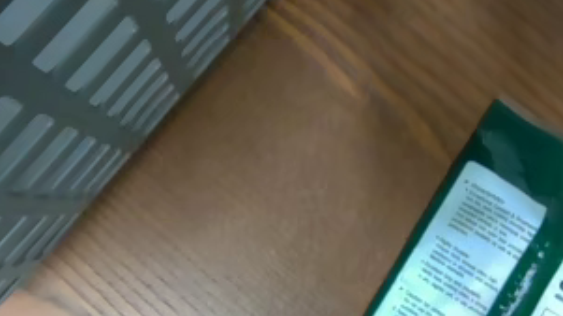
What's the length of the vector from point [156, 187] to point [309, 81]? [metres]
0.104
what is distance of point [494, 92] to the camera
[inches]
13.6
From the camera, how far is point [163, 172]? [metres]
0.343
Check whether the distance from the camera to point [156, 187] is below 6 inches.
no
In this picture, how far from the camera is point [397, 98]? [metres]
0.346
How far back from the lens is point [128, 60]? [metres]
0.201
